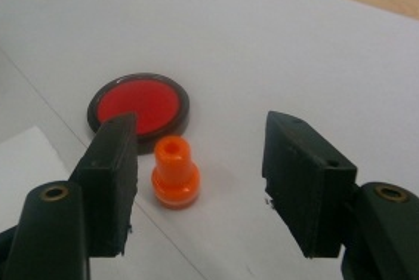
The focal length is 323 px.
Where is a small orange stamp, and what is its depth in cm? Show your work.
Position in the image: (175, 172)
Opposite edges: (153, 171), (199, 171)
Apparent span = 199 − 153 = 46 px
True span ≈ 2.4 cm
Depth = focal length × true span ÷ apparent span = 323 × 2.4 ÷ 46 = 16.9 cm
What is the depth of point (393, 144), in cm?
19.2
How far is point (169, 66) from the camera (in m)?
0.268
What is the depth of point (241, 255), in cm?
15.3
